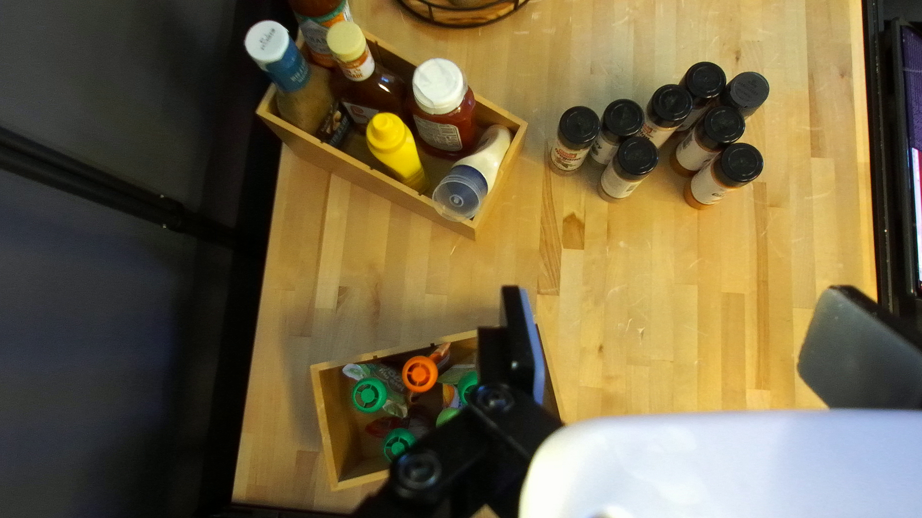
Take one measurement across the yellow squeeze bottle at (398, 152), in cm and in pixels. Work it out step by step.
Real span ≈ 4.0 cm
Endpoints: (385, 164), (414, 140)
Apparent span = sqrt((414 - 385)^2 + (164 - 140)^2) = 38 px
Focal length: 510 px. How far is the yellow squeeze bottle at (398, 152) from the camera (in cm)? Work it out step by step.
Depth = focal length * real span / apparent span = 510 * 4.0 / 38 = 53.7 cm
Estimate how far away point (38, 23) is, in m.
0.511
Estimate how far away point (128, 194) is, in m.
0.631
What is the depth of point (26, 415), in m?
0.513
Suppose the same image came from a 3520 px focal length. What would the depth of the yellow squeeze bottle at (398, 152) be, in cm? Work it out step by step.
Depth = focal length * real span / apparent span = 3520 * 4.0 / 38 = 370.5 cm
